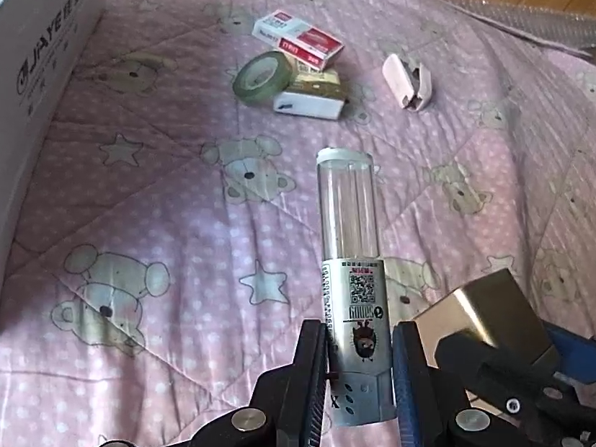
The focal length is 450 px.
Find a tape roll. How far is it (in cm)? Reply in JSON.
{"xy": [267, 74], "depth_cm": 31.1}
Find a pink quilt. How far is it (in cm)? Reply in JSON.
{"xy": [163, 276], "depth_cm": 21.8}
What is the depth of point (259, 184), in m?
0.283
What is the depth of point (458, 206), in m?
0.351
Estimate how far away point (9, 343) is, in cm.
16.0
